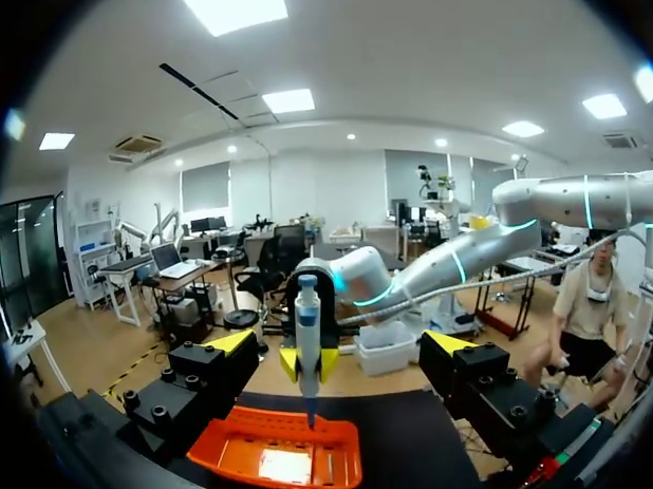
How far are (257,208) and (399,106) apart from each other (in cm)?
370.5

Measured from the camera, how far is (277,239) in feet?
7.761

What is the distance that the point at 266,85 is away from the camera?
1.957 meters

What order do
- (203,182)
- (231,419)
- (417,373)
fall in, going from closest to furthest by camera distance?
(231,419) < (417,373) < (203,182)

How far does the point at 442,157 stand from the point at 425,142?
1155 mm

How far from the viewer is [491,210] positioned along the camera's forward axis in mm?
4196

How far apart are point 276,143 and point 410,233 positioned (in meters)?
3.252

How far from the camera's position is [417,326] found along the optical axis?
72.76 inches

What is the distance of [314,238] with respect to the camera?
3.747m

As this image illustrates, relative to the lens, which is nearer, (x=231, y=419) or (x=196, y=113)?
(x=231, y=419)

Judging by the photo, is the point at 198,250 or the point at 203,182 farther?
the point at 203,182

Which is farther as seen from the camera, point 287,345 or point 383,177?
point 383,177

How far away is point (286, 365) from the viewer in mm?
207

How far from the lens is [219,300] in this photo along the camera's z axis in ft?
9.177

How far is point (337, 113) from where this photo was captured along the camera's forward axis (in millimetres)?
2955

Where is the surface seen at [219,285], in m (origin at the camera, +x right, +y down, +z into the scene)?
(-1.805, 0.676, 3.418)

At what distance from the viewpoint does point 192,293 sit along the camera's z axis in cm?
231.4

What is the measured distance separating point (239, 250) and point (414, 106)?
2909mm

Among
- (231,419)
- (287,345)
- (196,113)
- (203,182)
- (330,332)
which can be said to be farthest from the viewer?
(203,182)

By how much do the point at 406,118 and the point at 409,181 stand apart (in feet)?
6.795

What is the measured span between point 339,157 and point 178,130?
3389 millimetres

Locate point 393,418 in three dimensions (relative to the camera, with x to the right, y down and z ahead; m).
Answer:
(0.144, 0.385, 0.369)

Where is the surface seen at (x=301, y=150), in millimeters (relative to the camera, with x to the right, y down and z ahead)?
(-568, -2101, 4688)
